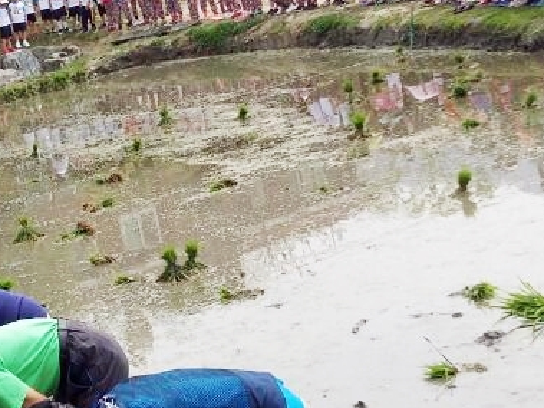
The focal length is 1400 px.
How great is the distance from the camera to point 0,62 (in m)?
29.0

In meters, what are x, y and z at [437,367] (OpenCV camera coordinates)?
(0.93, 0.92, 7.94)

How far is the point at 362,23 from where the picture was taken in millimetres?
23456

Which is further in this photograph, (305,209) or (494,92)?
(494,92)

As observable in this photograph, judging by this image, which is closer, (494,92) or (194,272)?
(194,272)

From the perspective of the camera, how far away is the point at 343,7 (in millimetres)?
25016

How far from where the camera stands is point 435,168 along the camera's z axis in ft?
42.9

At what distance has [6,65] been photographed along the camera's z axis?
28954 millimetres

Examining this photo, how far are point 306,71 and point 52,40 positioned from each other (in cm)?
1090

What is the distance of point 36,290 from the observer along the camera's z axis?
11.6m

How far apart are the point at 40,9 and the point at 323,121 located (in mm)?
16727

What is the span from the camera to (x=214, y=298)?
1040 cm

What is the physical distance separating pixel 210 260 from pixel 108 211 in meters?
3.05

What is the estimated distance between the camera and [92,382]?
260 inches

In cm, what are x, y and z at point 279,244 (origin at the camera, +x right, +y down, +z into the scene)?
(6, 34, 1154)

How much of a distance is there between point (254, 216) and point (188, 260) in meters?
1.68

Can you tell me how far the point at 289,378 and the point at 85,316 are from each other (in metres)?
2.63

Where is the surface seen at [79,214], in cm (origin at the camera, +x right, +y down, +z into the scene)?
(-199, 11, 1443)

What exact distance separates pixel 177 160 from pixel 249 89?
17.1 feet

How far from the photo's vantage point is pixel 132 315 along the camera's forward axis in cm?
1039
